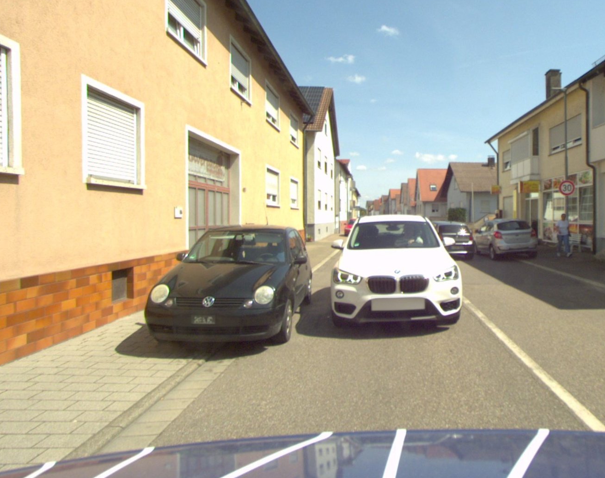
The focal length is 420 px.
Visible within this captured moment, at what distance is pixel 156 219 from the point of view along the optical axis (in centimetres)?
821

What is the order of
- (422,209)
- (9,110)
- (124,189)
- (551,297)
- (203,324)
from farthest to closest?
(422,209)
(551,297)
(124,189)
(9,110)
(203,324)

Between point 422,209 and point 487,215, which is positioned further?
point 422,209

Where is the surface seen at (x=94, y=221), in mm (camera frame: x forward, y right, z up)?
(6594, -2683, 267)

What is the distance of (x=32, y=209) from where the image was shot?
5594 millimetres

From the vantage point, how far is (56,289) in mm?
5868

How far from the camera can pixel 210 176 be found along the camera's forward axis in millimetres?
11234

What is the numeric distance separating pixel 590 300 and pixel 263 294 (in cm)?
681

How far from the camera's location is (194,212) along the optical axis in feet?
33.8

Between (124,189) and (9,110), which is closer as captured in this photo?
(9,110)

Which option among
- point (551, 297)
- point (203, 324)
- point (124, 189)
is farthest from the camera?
point (551, 297)

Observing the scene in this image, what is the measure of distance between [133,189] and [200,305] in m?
3.38

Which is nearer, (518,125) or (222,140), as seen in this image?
(222,140)

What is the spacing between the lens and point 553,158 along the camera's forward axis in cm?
1710

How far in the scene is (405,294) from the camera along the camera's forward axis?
516 centimetres

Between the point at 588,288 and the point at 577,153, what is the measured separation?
8.79m

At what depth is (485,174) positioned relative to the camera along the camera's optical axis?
1678 inches

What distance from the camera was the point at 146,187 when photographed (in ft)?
25.8

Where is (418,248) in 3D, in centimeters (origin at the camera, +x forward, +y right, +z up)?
(756, 222, -19)

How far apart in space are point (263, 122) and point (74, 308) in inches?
392

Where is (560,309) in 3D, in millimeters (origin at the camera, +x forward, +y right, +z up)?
(6872, 4722, -1309)

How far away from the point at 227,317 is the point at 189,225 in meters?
5.61

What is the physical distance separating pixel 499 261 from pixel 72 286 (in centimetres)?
1342
